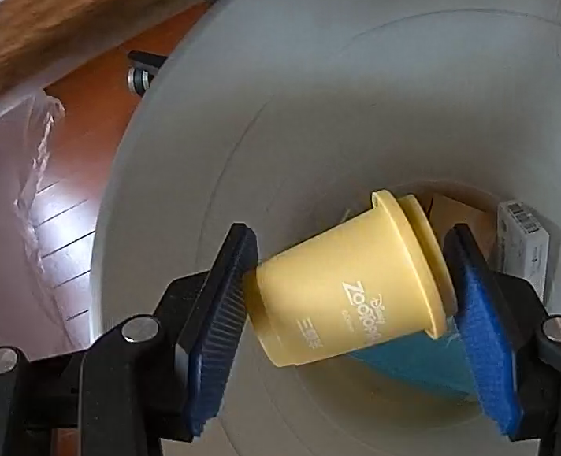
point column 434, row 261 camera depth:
9 cm
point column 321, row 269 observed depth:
10 cm
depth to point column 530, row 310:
8 cm
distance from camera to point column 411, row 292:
9 cm
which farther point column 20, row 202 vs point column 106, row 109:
Point column 106, row 109
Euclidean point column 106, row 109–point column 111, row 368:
98 cm
